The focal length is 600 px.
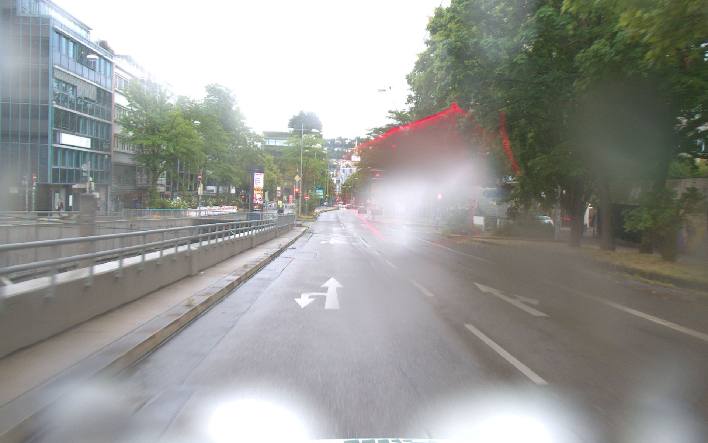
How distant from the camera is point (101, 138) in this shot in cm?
6041

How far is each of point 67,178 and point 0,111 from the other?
7254 millimetres

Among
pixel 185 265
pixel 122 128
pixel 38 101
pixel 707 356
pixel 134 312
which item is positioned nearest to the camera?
pixel 707 356

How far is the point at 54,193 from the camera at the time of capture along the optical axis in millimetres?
51111

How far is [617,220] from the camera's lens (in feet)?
71.7

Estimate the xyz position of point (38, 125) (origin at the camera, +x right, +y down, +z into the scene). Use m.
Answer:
(-26.41, -7.20, 48.90)

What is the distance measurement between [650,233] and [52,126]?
152 feet

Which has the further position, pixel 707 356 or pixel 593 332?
pixel 593 332

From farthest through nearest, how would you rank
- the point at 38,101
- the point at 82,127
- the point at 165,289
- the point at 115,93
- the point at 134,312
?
the point at 115,93 → the point at 82,127 → the point at 38,101 → the point at 165,289 → the point at 134,312

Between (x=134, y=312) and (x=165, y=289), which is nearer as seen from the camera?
(x=134, y=312)

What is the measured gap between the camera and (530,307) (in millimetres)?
10116

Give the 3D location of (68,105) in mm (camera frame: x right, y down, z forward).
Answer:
(-25274, -9253, 51629)

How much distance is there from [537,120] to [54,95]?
39616 millimetres

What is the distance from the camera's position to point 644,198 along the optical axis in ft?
57.0

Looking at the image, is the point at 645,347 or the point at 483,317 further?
the point at 483,317

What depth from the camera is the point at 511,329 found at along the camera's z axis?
8.00 m

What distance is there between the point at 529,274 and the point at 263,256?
24.9 ft

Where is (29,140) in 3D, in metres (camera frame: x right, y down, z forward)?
(-27.14, -6.04, 48.90)

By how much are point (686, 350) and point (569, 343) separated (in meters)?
1.36

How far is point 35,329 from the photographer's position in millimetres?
5883

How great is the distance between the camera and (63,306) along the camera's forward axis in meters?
6.52

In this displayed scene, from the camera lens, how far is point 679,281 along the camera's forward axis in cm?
1367

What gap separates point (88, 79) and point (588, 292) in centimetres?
5512
